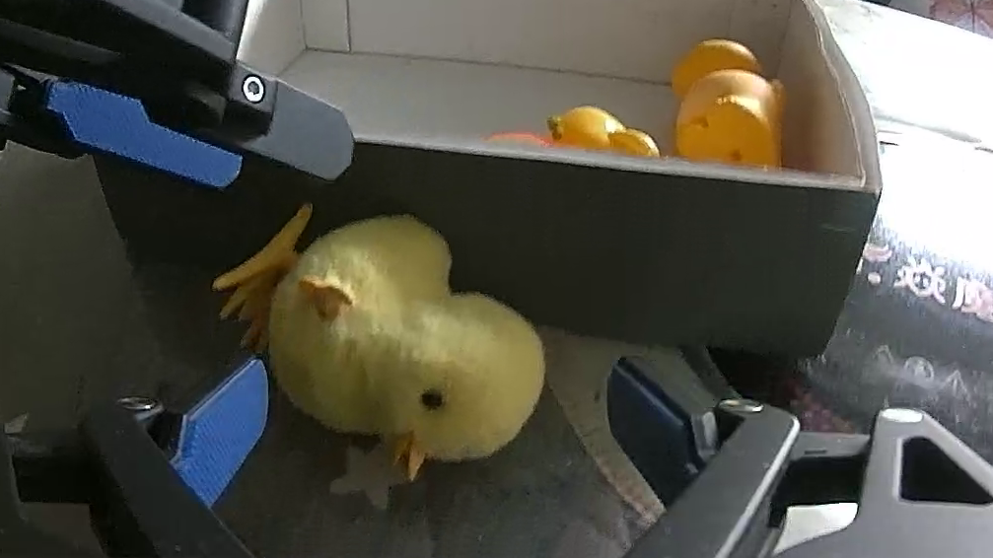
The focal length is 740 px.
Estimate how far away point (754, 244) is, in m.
0.20
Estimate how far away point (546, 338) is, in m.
0.24
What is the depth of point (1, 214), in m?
0.32
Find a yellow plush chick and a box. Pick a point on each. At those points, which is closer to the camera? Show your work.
Yellow plush chick: at (368, 337), depth ≈ 18.3 cm
Box: at (439, 48), depth ≈ 40.5 cm
Compare the depths: 18.3 < 40.5
Answer: yellow plush chick
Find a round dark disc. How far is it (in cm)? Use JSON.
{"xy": [987, 315], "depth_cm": 23.1}
